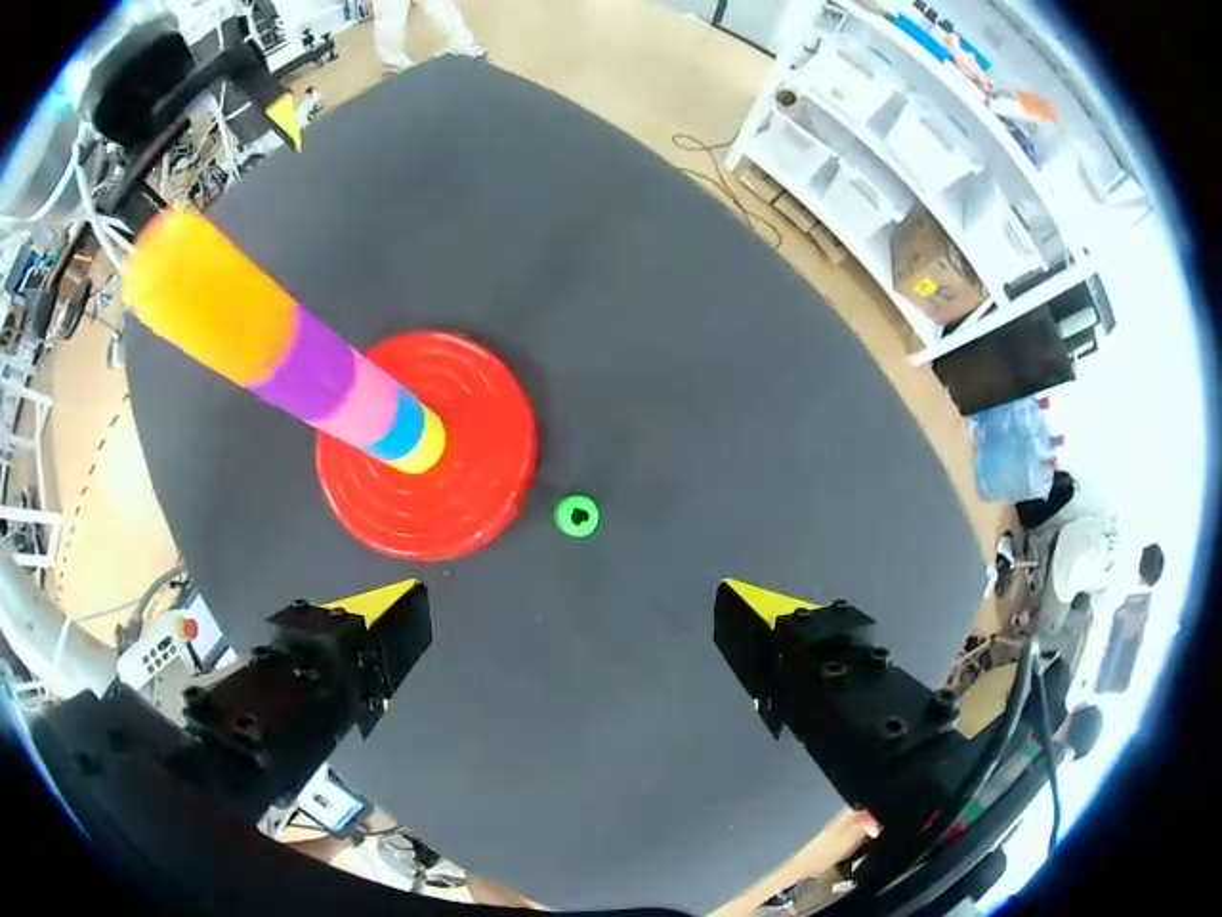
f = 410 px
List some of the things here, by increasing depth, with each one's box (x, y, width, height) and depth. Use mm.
- red plate: [317, 331, 220, 231], 265 mm
- green ring: [554, 495, 46, 44], 287 mm
- white plastic bin: [825, 157, 88, 80], 901 mm
- white plastic bin: [748, 111, 86, 74], 991 mm
- white shelf: [745, 134, 196, 214], 1032 mm
- cardboard box: [808, 222, 40, 42], 1124 mm
- cardboard box: [773, 195, 42, 38], 1152 mm
- cardboard box: [735, 162, 50, 42], 1182 mm

